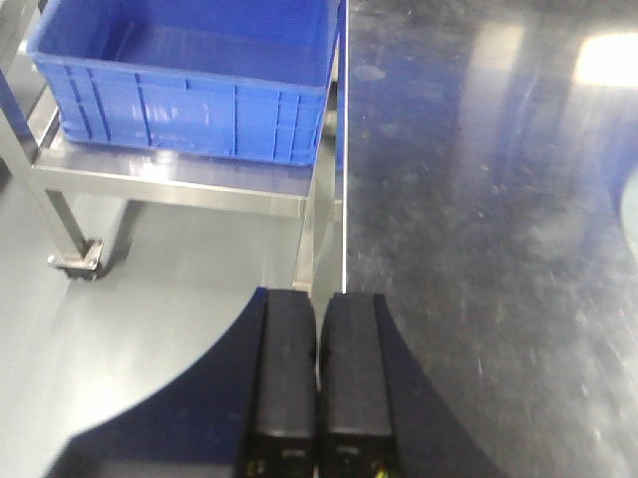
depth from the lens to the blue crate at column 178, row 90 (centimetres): 71
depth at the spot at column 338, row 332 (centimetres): 10
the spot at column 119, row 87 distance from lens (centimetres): 71
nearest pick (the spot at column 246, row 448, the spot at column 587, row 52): spot at column 246, row 448
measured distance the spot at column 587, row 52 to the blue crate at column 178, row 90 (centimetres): 51
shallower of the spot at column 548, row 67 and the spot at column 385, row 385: spot at column 385, row 385
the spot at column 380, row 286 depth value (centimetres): 26
